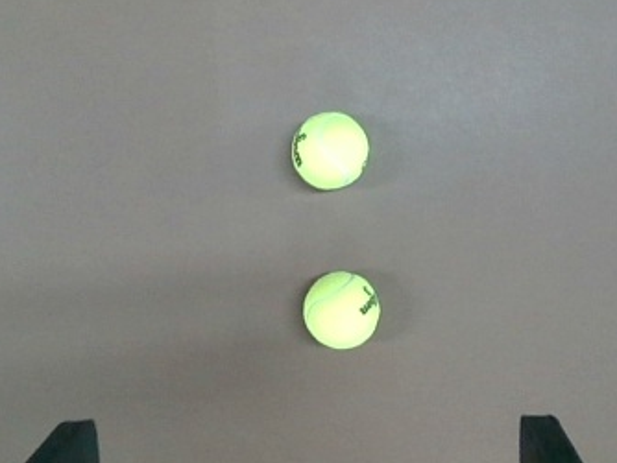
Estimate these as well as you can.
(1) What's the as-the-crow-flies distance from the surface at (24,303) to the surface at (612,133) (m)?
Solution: 0.572 m
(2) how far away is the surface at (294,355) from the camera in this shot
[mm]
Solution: 686 mm
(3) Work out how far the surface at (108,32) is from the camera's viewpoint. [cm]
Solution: 65.8 cm
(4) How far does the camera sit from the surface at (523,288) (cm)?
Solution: 67.1 cm
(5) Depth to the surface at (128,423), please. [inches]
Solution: 27.4 in
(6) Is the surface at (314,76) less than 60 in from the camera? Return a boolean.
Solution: True
